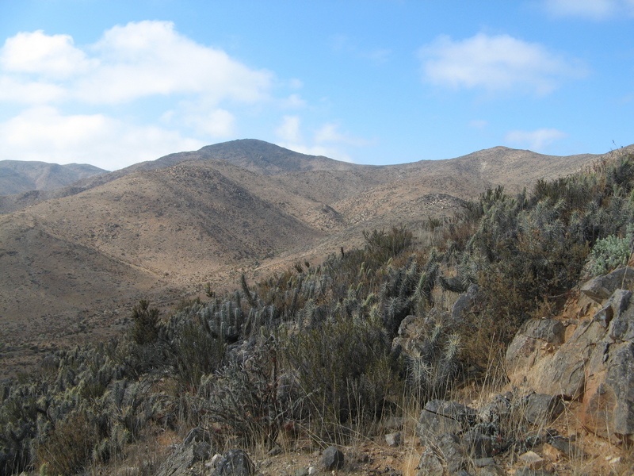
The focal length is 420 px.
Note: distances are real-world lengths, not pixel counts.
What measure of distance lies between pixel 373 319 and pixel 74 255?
31.2 m

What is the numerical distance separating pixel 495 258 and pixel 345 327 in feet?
9.45

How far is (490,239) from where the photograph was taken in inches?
275

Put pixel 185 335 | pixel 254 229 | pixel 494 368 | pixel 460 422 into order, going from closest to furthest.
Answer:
pixel 460 422, pixel 494 368, pixel 185 335, pixel 254 229

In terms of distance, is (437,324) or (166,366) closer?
(437,324)

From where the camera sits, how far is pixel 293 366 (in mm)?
4730

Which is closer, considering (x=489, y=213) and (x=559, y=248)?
(x=559, y=248)

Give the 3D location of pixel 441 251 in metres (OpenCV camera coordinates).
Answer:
(2.82, 0.30, 9.45)

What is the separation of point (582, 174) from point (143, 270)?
29.4 m

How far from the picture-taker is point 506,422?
10.8 ft

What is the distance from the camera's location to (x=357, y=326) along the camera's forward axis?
4.96 meters

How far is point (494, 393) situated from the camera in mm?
3939

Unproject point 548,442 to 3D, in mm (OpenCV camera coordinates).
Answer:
(1714, 1509, 3068)

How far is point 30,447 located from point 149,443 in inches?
98.8

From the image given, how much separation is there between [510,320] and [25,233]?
37.1 metres

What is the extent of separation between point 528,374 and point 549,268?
1.48 m

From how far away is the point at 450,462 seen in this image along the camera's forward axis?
2895mm

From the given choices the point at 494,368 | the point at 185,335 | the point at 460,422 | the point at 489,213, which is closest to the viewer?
the point at 460,422

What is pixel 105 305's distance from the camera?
23484 mm

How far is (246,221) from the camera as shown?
165 ft

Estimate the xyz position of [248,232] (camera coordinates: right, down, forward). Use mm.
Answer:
(-7917, -686, 47938)

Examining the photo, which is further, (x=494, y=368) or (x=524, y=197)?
(x=524, y=197)

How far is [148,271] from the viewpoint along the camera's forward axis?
3181 centimetres
